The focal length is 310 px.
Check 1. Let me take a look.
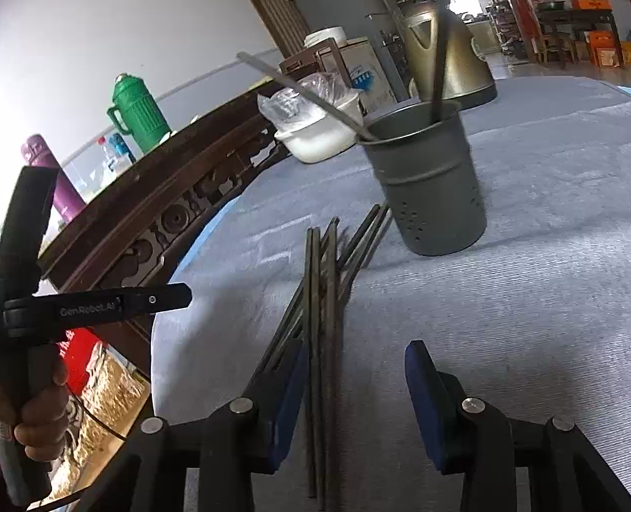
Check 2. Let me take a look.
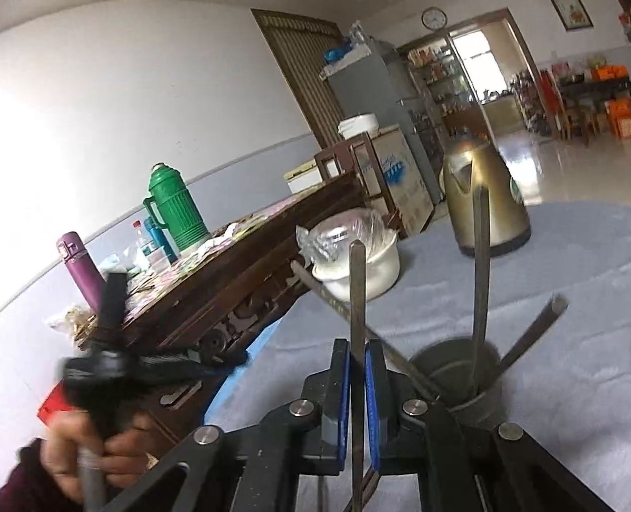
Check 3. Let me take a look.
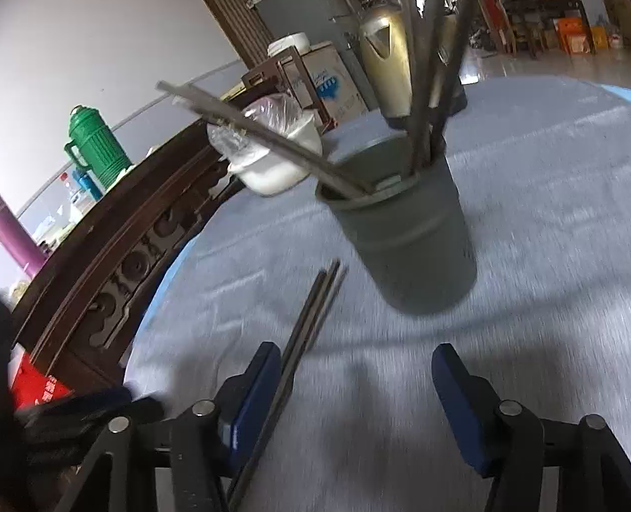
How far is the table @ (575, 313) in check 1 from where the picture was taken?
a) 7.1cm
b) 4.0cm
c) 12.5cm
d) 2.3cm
c)
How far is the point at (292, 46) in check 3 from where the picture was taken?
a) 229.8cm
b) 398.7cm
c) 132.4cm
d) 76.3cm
c)
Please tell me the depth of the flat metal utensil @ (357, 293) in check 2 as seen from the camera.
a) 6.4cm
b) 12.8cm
b)
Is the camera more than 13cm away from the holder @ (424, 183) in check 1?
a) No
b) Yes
b)
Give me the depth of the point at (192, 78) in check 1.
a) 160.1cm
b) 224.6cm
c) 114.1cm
a)
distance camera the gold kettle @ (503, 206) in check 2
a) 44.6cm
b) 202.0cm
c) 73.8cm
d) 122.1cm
a)
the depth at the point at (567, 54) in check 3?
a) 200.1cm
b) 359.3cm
a)
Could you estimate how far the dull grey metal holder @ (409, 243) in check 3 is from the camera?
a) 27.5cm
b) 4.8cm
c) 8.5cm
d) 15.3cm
d)
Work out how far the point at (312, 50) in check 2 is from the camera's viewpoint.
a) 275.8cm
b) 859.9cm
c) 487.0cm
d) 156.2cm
a)
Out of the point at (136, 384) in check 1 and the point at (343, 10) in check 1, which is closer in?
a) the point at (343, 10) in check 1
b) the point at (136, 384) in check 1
b)
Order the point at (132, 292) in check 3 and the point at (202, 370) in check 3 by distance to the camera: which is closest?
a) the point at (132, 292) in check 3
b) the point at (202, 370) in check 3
b)
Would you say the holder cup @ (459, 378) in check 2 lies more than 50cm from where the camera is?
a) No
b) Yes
a)
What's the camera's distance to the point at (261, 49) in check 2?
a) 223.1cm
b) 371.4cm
a)
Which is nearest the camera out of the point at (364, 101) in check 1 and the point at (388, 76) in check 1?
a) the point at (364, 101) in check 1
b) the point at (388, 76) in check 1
a)
